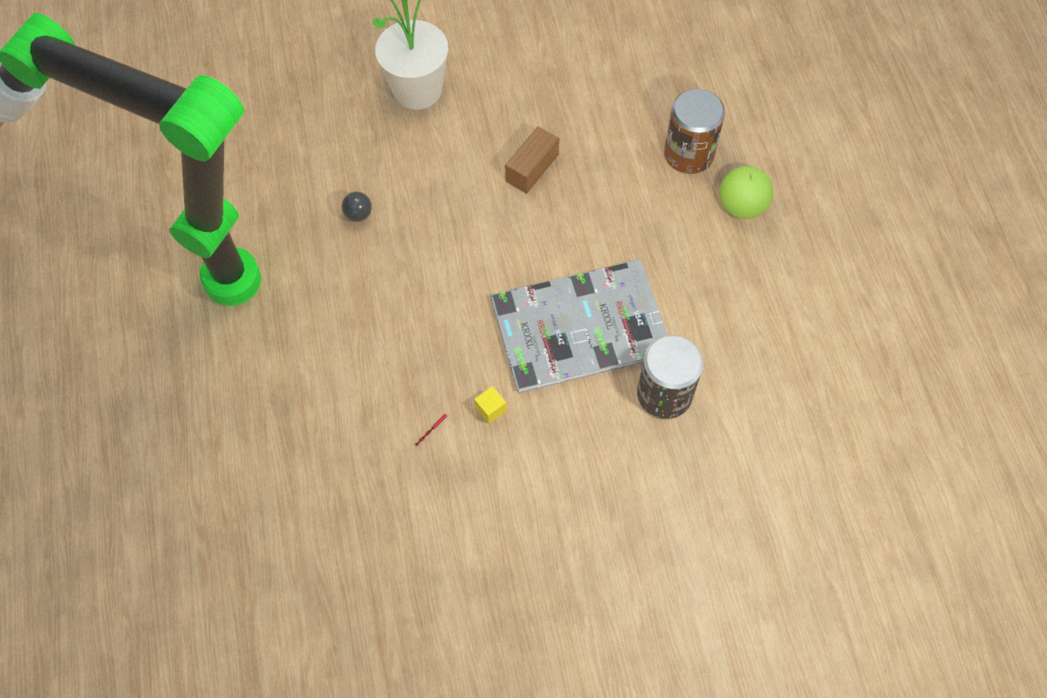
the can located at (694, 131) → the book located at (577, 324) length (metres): 0.3
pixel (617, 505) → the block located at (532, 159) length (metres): 0.5
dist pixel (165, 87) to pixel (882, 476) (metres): 1.0
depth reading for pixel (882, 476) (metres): 1.5
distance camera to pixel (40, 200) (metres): 1.7
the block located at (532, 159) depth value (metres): 1.6
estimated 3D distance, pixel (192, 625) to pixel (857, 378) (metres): 0.9
